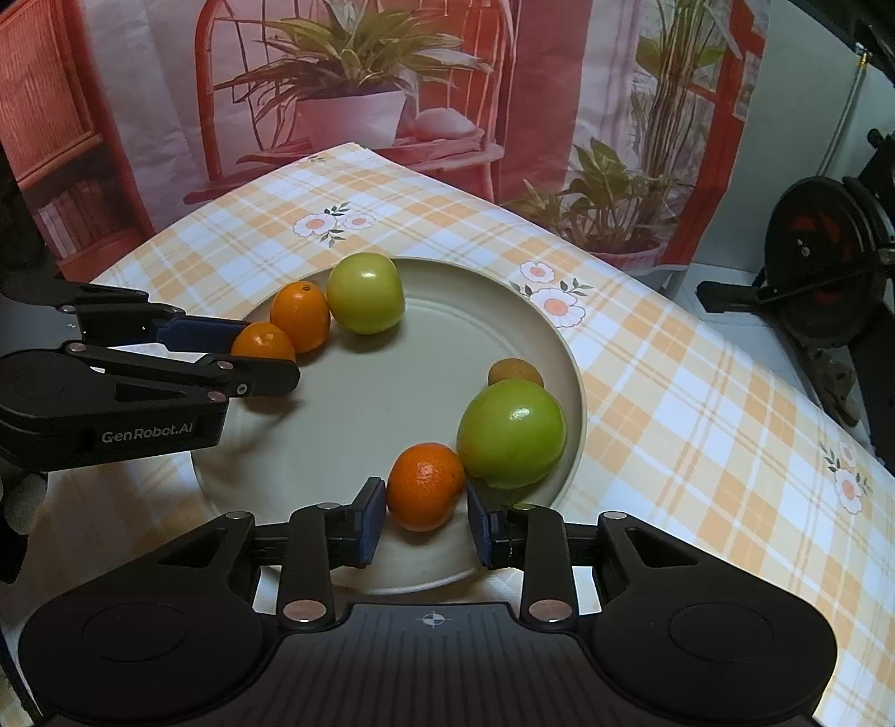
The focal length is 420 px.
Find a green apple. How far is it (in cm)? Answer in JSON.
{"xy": [510, 435], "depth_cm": 16.3}
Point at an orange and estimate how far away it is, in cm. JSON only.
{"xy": [427, 478], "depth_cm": 14.5}
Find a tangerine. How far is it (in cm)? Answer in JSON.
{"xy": [262, 339], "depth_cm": 19.4}
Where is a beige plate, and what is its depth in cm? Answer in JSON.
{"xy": [368, 397], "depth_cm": 22.1}
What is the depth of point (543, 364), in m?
0.22
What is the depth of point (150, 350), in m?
0.25
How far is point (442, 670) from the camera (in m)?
0.04
